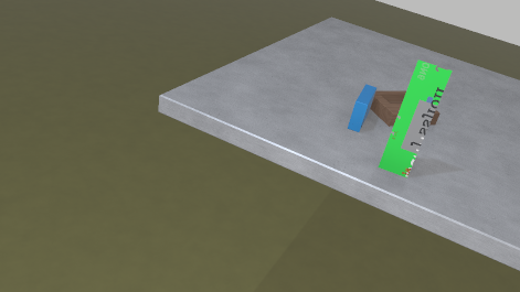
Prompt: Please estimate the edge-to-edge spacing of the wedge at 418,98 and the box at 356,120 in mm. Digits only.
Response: 64

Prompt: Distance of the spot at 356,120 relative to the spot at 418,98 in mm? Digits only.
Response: 143

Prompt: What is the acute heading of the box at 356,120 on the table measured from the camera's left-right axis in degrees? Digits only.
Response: 68

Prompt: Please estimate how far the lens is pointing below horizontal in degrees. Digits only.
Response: 31

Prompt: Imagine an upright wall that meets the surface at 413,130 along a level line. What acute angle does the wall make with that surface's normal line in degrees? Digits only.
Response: 90

